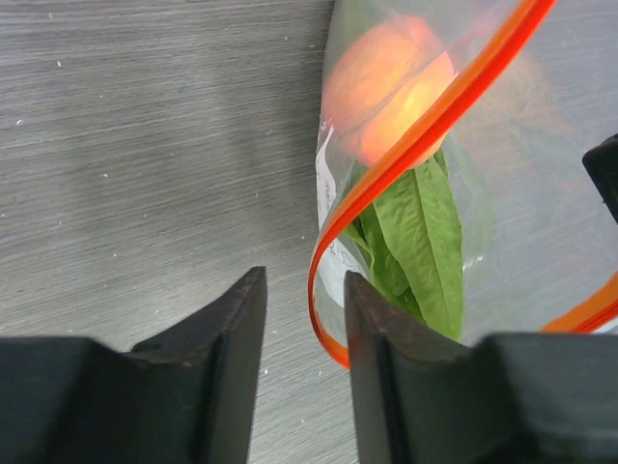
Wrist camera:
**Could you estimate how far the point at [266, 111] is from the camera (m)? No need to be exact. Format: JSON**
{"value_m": 0.28}

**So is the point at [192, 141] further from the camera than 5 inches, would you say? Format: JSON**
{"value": true}

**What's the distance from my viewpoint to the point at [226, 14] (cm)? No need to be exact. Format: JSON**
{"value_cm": 26}

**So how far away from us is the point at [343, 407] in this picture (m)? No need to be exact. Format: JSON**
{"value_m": 0.34}

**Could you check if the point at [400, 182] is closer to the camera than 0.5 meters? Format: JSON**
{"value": true}

